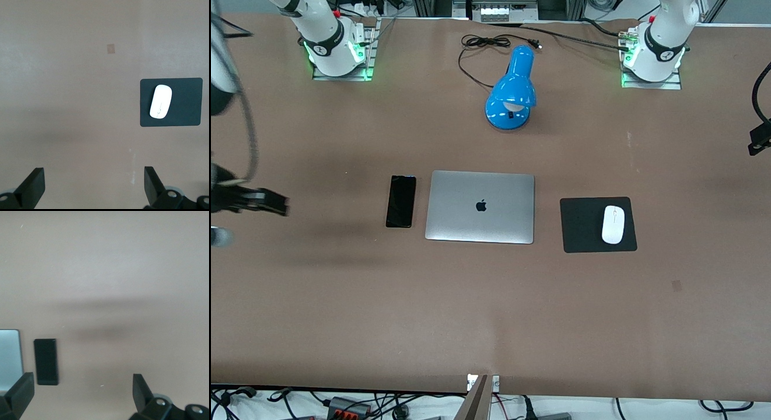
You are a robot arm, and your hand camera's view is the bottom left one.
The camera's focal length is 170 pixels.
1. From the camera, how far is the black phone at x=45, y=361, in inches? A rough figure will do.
21 in
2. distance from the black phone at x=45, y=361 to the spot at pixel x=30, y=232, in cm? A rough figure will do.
39 cm
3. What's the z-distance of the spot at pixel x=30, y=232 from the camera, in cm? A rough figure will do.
48 cm
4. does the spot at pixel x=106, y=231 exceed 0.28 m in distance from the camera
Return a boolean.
true
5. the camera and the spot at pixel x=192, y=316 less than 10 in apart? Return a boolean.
false
